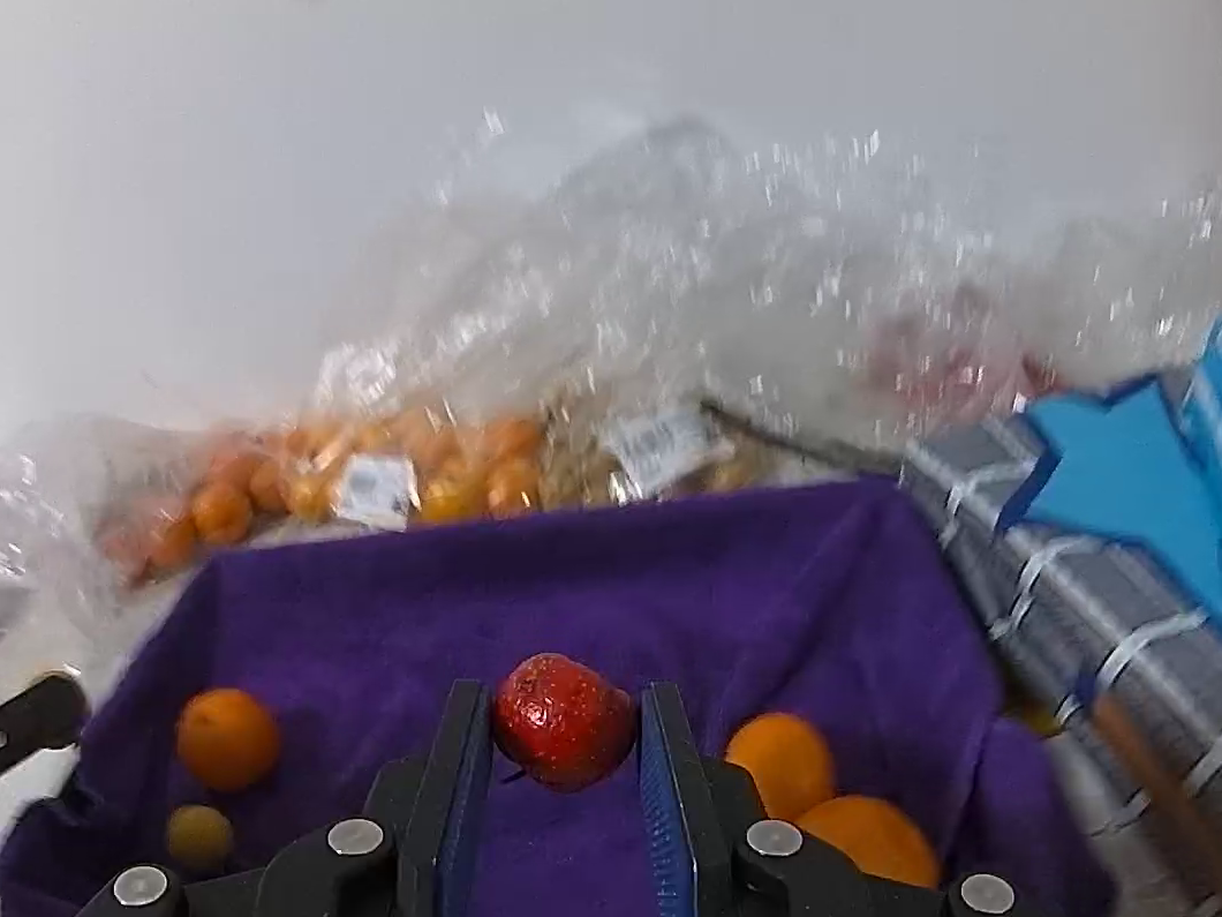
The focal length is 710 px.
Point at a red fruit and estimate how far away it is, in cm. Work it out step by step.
Position in the image: (560, 722)
Opposite edges: (501, 683), (621, 763)
Size in pixels = √((621 − 501)² + (763 − 683)²) = 144 px
Real size ≈ 2.4 cm
Depth = focal length × real size / size in pixels = 710 × 2.4 / 144 = 11.8 cm
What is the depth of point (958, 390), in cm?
30.1
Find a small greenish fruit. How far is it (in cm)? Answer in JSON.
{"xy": [201, 832], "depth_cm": 21.0}
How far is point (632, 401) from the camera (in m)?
0.352
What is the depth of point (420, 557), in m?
0.312
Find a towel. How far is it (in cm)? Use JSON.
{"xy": [551, 591], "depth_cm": 30.0}
